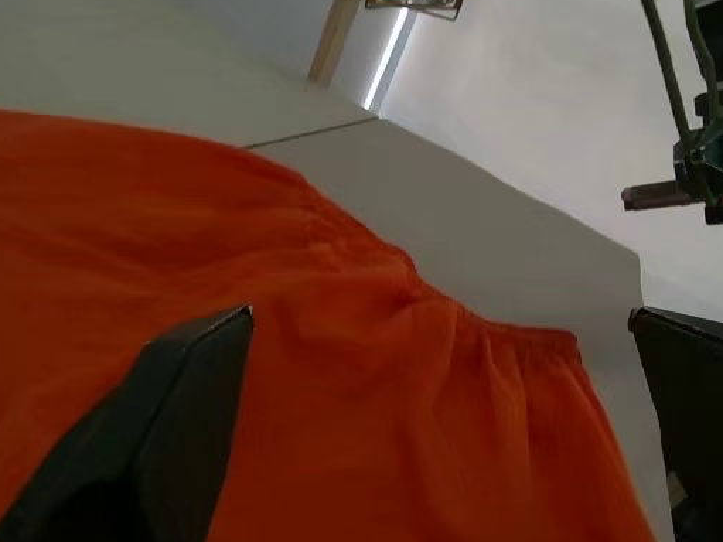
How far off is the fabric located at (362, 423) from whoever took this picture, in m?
About 0.226m
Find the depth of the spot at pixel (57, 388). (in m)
About 0.183m
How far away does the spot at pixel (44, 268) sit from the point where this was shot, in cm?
About 24.0cm
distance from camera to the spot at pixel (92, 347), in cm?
About 20.9cm
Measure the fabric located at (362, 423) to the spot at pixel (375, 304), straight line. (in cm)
About 7.6cm
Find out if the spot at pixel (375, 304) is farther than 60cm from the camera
No
